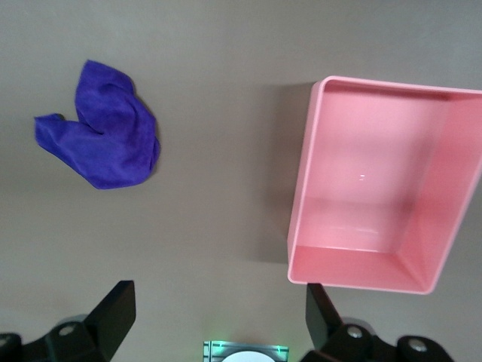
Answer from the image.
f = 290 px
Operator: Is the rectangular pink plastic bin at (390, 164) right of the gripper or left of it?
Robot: right
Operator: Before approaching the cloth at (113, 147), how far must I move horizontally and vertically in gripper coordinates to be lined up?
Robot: left 19.4 cm / up 8.0 cm
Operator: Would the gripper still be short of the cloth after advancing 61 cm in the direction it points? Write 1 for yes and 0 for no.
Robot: 0
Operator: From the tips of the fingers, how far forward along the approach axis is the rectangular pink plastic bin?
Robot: 34.4 cm
